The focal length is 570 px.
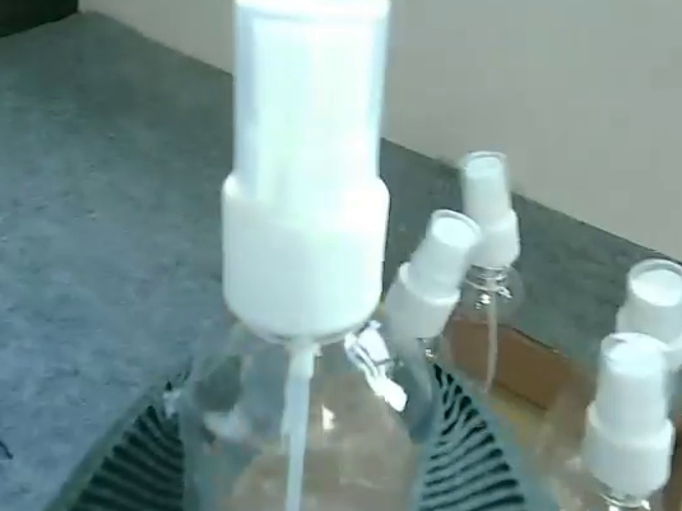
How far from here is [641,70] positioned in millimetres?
349

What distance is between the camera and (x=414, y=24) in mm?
422

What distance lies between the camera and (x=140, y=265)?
14.40 inches

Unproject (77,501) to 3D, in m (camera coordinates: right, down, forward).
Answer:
(-0.035, 0.033, 0.077)

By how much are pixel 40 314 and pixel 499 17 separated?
0.34 m

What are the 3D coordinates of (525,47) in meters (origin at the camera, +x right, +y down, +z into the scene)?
(0.123, -0.138, 0.383)

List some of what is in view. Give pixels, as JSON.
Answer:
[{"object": "clear bottle", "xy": [297, 372]}]

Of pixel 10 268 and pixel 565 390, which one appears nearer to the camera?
pixel 565 390

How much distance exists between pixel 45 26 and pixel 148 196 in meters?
0.33

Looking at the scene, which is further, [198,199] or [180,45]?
[180,45]

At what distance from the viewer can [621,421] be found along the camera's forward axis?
15.6cm

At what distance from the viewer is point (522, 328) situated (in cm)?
34.6

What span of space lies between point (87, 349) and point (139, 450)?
252mm

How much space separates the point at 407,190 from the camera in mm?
438

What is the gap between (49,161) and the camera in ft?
1.45

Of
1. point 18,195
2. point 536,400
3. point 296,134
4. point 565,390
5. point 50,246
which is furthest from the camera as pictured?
point 18,195

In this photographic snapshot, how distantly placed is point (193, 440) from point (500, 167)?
6.25 inches

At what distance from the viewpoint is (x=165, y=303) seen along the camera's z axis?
0.34 m
